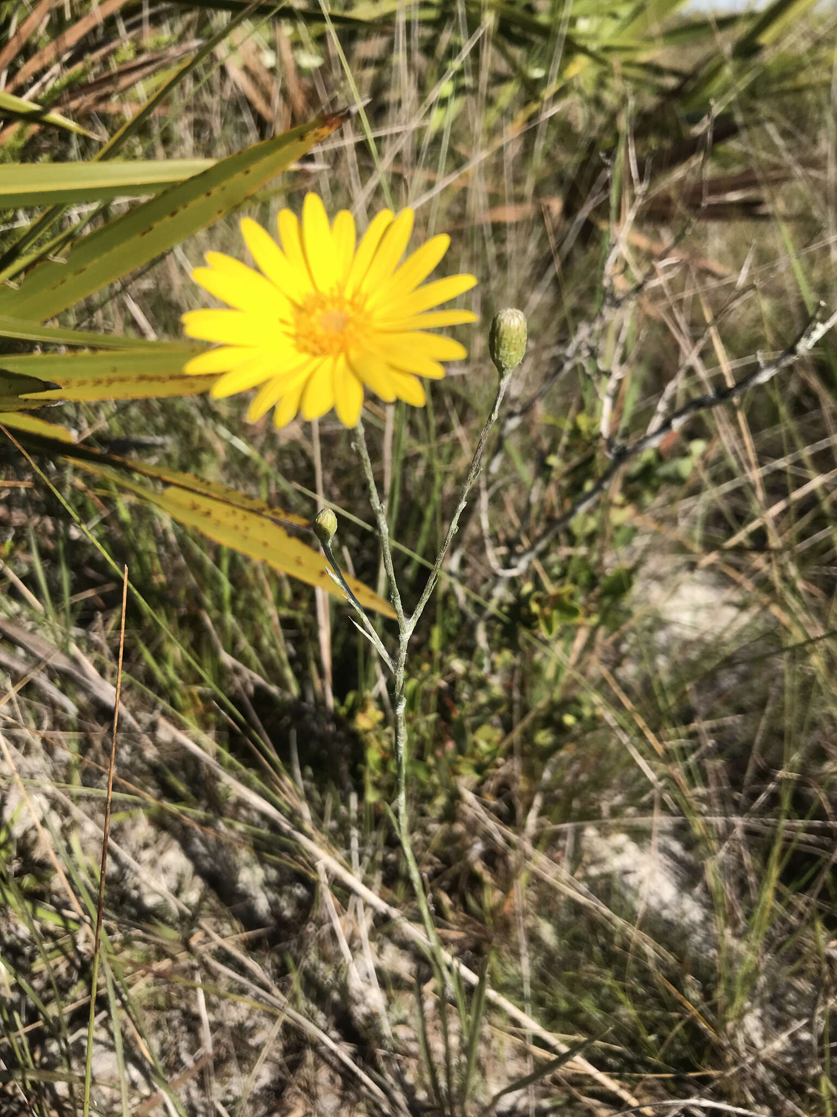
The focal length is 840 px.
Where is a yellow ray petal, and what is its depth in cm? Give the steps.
Location: (234, 329)
Opposite edges: (181, 320), (287, 335)
Size in the image = sqrt((287 - 181)^2 + (335 - 320)^2) = 107 px
True size ≈ 1.6 cm
Distance from the camera = focal length * true size / size in the image = 840 * 1.6 / 107 = 12.6 cm
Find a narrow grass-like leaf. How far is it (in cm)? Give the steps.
Location: (244, 533)
Opposite edges: (84, 461), (394, 613)
Size in the image = sqrt((394 - 84)^2 + (613 - 461)^2) = 345 px
True size ≈ 6.5 cm
Distance from the camera = focal length * true size / size in the image = 840 * 6.5 / 345 = 15.8 cm
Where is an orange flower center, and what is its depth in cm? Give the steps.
Location: (329, 324)
Opposite edges: (293, 332), (367, 315)
Size in the image = sqrt((367 - 293)^2 + (332 - 315)^2) = 76 px
True size ≈ 1.2 cm
Distance from the camera = focal length * true size / size in the image = 840 * 1.2 / 76 = 13.3 cm
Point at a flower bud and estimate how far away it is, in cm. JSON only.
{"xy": [508, 340], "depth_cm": 11.4}
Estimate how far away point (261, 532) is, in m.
0.16
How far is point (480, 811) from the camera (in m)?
0.19
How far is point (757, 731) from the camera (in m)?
0.22
